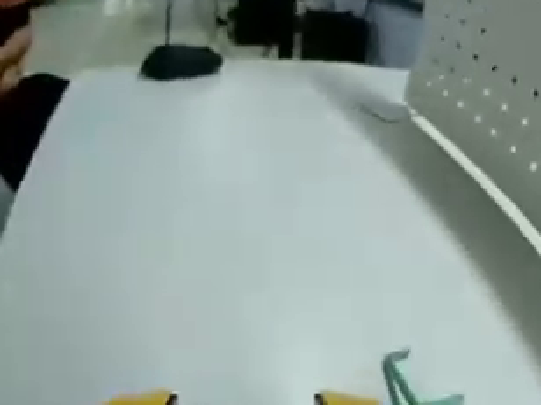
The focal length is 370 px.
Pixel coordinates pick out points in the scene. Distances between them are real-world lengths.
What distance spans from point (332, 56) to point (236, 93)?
2312mm

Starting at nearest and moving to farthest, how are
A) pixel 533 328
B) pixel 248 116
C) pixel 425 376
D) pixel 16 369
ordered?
pixel 16 369 → pixel 425 376 → pixel 533 328 → pixel 248 116

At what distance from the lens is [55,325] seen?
150mm

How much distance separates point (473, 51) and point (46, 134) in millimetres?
397

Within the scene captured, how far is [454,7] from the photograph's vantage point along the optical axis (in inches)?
11.57

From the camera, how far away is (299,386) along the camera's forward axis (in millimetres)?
146

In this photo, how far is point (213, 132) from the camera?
313mm

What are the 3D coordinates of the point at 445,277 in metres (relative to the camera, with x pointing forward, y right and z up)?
(0.207, 0.108, -0.045)

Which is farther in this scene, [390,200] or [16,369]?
[390,200]

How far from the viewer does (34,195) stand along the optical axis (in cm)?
22.3

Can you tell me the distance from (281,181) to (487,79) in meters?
0.208

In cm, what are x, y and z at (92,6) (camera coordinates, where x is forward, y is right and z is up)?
(418.8, -239.3, 276.5)

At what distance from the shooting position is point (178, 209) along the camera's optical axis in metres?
0.229

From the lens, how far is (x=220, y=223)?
0.731 feet

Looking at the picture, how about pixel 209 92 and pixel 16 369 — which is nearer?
pixel 16 369

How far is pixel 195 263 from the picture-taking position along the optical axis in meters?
0.195

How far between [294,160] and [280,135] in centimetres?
4.0

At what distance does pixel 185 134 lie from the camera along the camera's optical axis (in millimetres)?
306

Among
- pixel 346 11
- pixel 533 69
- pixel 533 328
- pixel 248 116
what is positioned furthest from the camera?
pixel 346 11

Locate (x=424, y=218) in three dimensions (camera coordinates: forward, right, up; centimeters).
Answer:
(25.1, 11.0, -1.0)

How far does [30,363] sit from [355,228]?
0.655 feet

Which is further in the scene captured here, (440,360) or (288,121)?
(288,121)

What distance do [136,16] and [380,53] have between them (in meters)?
3.071
